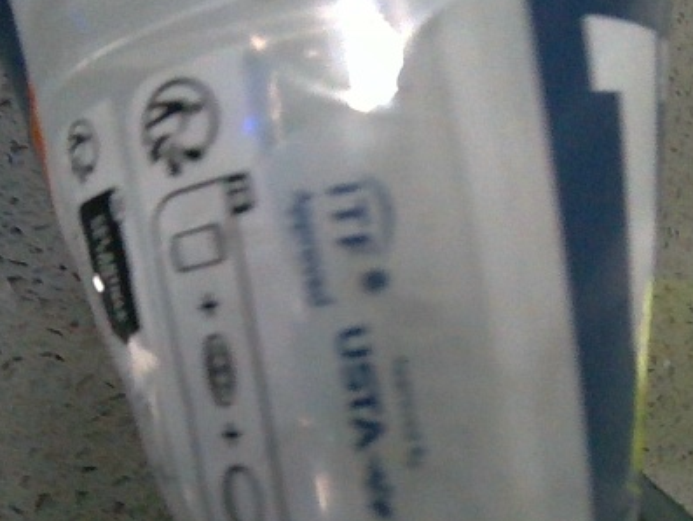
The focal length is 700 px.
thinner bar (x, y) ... Thinner bar not found
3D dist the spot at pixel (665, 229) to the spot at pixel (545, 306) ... 6.1 inches
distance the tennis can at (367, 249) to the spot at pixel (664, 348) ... 6.4 inches
